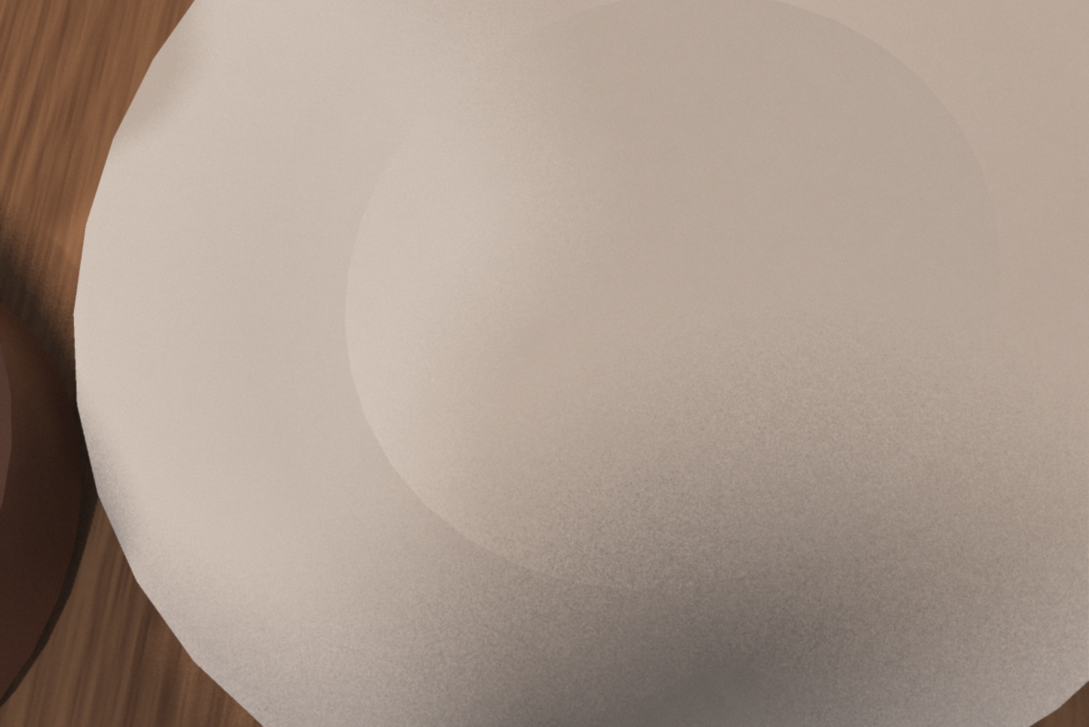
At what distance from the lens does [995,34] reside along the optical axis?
12.41 inches

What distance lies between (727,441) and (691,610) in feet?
0.10

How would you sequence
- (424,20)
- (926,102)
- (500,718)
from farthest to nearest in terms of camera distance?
(424,20) → (926,102) → (500,718)

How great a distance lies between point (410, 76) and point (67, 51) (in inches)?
3.38

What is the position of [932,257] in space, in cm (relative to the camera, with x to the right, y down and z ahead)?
(7.0, -1.9, 30.6)

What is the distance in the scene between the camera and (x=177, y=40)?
1.109 feet

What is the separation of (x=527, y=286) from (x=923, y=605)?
0.10 meters

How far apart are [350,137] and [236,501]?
81 mm

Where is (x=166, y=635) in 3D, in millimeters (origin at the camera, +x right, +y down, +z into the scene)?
(-71, 51, 315)

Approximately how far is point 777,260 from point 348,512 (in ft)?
0.30

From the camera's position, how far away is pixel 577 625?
0.29m

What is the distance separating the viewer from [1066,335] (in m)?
0.29

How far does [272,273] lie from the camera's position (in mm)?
330

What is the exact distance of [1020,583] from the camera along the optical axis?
268mm

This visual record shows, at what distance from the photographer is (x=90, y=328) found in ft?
1.04

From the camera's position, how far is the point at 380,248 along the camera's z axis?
33.3cm

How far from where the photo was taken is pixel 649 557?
296 millimetres

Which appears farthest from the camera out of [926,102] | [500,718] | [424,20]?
[424,20]

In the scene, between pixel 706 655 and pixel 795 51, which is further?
pixel 795 51

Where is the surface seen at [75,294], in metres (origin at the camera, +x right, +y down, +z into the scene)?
(-0.097, -0.014, 0.350)

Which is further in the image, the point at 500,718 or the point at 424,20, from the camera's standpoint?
the point at 424,20

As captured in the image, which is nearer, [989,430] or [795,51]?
[989,430]

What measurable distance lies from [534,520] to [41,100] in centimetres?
15.6
